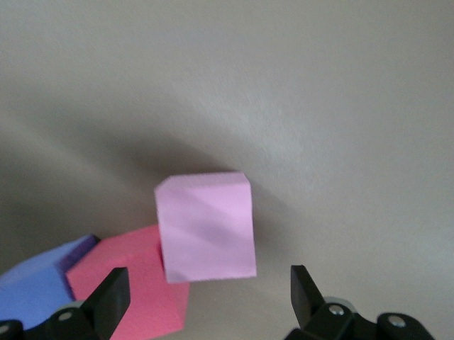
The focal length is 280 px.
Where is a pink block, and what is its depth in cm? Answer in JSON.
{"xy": [203, 209], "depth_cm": 16.9}
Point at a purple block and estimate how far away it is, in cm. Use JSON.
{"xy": [35, 288], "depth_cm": 17.0}
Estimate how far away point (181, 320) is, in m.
0.185
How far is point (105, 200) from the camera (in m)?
0.224
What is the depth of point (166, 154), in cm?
22.3
